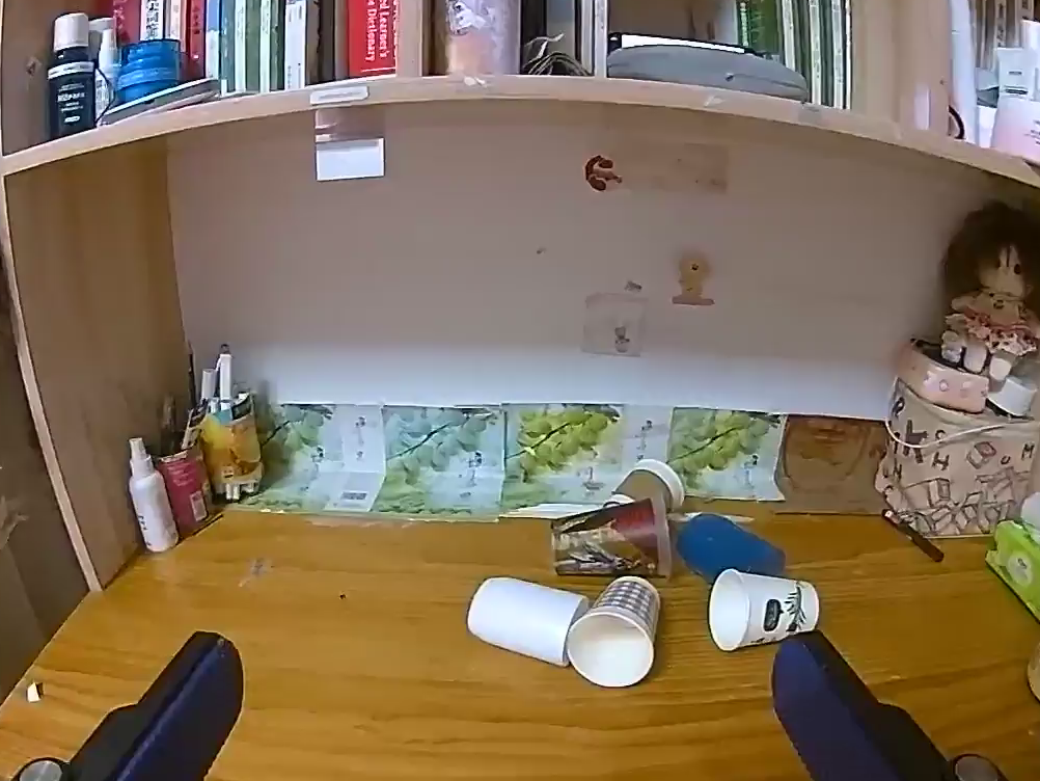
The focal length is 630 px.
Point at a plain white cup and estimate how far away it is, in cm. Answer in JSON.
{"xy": [513, 615], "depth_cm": 52.4}
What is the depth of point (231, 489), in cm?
74.0
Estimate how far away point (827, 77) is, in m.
0.46
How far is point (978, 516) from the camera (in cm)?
65.6
